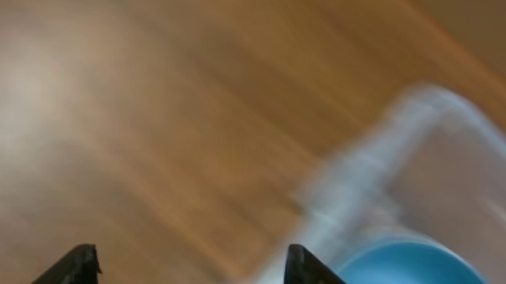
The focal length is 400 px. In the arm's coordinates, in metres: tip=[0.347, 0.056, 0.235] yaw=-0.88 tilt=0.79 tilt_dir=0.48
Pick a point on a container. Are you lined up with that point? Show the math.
Container: pixel (434, 180)
Spot straight below the gripper: (126, 253)
Gap right in the image ≈ 0.304 m
Gap up in the image ≈ 0.073 m
Image right, in the arm's axes = (cos(yaw), sin(yaw)) = (cos(-0.88), sin(-0.88)) = (0.637, -0.771)
Image up, in the arm's axes = (-sin(yaw), cos(yaw)) = (0.771, 0.637)
Move = gap right * image right + gap up * image up = 0.304 * (0.637, -0.771) + 0.073 * (0.771, 0.637) = (0.250, -0.188) m
Target = tip + move = (0.347, 0.056) + (0.250, -0.188) = (0.597, -0.132) m
Distance to move = sqrt(0.250^2 + (-0.188)^2) = 0.313 m
Lined up (within 0.02 m)? 0.313 >= 0.02, so no
